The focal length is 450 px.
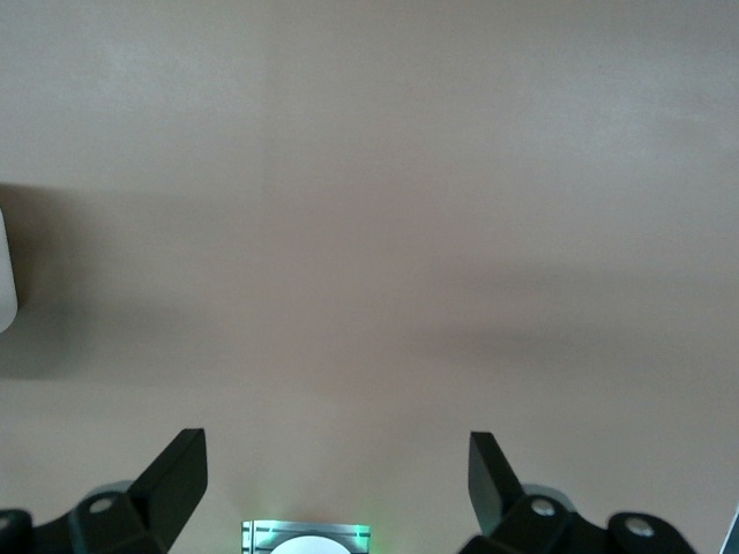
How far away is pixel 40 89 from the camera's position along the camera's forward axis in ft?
1.637

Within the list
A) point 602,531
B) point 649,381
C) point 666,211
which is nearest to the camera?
point 602,531

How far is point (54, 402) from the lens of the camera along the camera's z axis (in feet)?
2.001

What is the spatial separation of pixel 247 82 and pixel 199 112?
0.217ft

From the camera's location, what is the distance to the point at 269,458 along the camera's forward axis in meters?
0.644

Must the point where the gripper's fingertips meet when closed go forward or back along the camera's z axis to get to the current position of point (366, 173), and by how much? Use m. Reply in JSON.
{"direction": "forward", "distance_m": 0.371}

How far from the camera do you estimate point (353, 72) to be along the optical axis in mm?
503

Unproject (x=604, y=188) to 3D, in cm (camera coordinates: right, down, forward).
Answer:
(28.7, -11.1, 54.8)

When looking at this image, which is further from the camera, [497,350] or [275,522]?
[275,522]

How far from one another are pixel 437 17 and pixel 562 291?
0.366m

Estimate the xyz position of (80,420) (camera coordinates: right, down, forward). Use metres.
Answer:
(-0.408, 0.199, 0.618)

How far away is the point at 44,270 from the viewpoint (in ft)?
1.830

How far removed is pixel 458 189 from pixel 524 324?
0.667 ft

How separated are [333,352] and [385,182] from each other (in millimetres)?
233

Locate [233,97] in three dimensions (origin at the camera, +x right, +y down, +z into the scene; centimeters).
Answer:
(-15.8, -20.7, 50.6)

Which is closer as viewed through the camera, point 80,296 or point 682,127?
point 682,127

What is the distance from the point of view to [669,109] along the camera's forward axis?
52.5 cm

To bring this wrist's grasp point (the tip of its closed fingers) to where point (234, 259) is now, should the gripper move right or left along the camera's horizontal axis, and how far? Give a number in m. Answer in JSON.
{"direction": "left", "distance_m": 0.162}

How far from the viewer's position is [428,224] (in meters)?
0.555

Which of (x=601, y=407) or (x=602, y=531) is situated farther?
(x=601, y=407)

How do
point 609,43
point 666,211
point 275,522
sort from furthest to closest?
point 275,522, point 666,211, point 609,43

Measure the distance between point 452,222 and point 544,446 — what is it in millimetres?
364

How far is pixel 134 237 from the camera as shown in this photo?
0.549 metres

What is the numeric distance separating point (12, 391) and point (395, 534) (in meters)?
0.587

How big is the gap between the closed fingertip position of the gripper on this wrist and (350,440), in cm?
50.6

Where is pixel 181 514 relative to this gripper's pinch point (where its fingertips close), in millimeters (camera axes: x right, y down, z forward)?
(-45, 9, -35)

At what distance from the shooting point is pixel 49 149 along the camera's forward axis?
51.7cm
